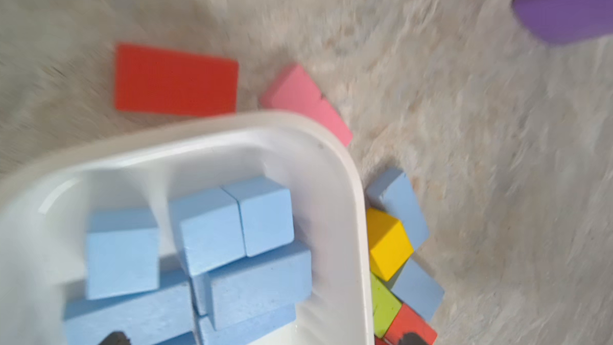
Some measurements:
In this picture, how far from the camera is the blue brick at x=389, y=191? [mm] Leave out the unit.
234
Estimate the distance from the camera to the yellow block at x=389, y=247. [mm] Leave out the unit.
225
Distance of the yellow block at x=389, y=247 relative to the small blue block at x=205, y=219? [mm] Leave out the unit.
130
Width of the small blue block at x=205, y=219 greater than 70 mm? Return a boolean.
false
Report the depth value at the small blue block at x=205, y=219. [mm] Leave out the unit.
163
